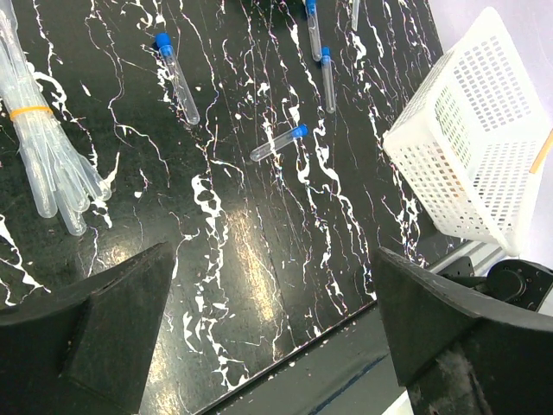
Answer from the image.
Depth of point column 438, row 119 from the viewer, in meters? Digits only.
0.587

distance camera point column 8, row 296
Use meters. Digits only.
0.231

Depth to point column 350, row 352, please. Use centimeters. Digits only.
39.6

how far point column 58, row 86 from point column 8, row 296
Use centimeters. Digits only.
16.4

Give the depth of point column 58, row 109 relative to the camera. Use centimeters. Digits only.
26.5

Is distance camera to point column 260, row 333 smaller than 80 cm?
Yes

